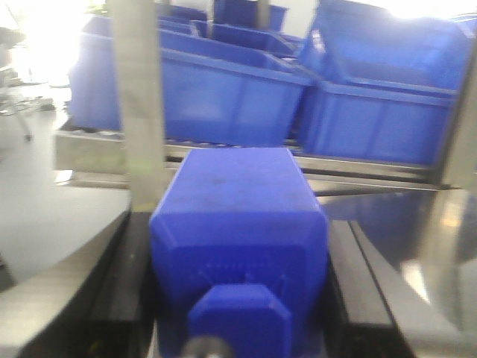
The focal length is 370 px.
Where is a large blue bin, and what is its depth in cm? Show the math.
Pixel: (247, 247)
Opposite edges: (151, 253), (326, 253)
Size in pixels = 326 - 151 = 175 px
Actual size ≈ 4.3 cm
Depth = focal length × actual size / size in pixels = 370 × 4.3 / 175 = 9.1 cm
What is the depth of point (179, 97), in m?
0.714
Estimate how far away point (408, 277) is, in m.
0.506
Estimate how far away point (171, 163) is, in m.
0.661
